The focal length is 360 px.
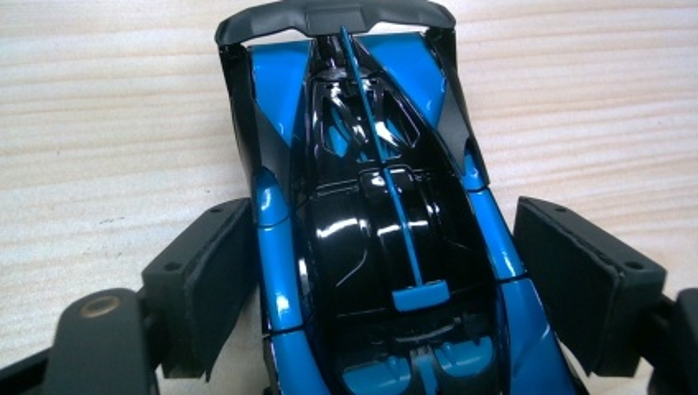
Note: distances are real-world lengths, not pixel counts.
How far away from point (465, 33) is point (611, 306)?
12.6 centimetres

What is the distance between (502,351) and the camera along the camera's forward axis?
0.07 m

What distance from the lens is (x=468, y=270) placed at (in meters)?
0.08

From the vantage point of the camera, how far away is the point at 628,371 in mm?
63

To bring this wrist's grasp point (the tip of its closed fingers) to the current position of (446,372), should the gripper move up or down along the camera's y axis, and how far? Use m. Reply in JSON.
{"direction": "down", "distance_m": 0.026}

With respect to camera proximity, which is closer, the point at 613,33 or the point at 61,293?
the point at 61,293

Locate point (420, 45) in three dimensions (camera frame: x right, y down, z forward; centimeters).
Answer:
(1.8, -3.9, 9.1)

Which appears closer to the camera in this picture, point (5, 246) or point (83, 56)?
point (5, 246)

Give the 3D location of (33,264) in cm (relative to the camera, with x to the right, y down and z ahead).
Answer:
(-8.9, 1.9, 9.9)

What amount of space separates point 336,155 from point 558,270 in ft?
0.17

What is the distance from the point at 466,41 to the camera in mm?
149

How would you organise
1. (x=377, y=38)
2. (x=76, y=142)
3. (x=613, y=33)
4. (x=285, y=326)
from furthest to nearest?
(x=613, y=33), (x=76, y=142), (x=377, y=38), (x=285, y=326)

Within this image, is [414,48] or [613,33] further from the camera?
[613,33]

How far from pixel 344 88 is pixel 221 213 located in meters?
0.04

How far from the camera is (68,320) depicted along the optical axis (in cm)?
5.4

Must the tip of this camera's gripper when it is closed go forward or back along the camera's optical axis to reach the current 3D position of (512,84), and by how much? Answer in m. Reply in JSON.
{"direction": "forward", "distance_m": 0.029}

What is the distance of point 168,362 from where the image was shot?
2.44 inches

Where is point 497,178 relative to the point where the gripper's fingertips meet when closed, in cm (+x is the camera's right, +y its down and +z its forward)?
(4.2, -1.4, 1.1)

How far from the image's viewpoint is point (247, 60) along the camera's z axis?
3.42 inches

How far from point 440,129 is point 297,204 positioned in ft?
0.12

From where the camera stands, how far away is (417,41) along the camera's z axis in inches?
3.61

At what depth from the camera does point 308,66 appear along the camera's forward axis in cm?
8.7

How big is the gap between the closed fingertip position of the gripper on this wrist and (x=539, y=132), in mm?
73

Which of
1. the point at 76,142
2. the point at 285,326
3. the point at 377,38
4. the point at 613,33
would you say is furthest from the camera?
the point at 613,33

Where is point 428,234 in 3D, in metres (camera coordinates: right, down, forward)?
(0.017, 0.008, 0.077)

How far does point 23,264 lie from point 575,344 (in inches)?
5.47

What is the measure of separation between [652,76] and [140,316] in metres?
0.20
